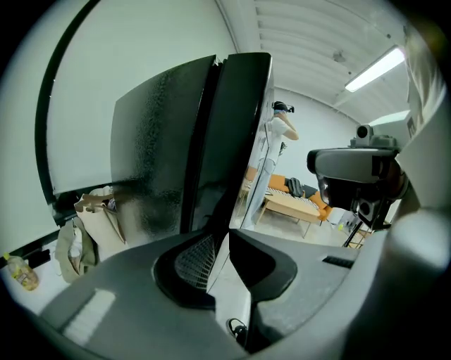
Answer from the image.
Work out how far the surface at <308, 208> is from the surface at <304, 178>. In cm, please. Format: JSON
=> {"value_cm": 99.6}
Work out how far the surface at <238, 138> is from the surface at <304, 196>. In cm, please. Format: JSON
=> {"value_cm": 261.4}
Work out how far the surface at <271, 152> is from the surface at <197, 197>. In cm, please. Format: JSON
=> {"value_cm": 115.8}
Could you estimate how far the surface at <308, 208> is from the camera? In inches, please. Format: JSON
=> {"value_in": 58.3}
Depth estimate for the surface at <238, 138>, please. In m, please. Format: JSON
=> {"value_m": 0.096}
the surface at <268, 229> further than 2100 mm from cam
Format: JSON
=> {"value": false}
